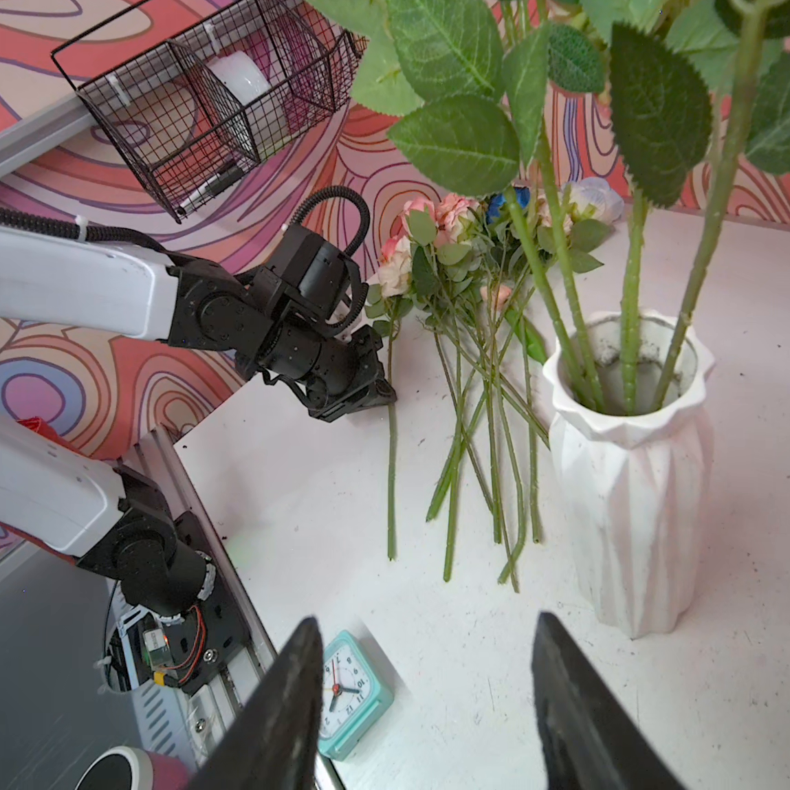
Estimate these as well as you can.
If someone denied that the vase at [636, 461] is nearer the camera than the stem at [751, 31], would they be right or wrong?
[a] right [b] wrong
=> a
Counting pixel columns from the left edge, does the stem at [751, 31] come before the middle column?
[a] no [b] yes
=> a
